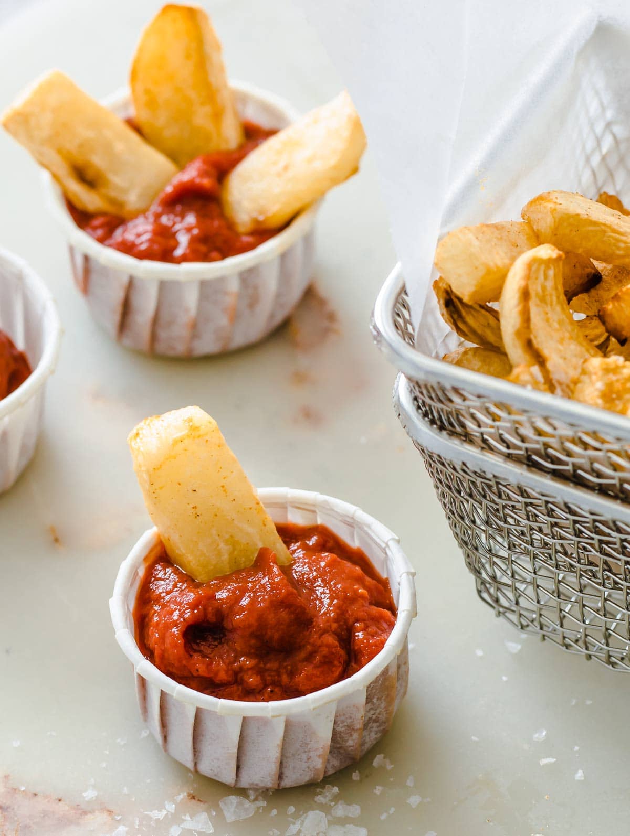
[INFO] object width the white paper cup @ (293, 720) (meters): 0.062
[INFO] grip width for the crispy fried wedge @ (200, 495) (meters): 0.021
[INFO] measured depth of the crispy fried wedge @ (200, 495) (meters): 0.326
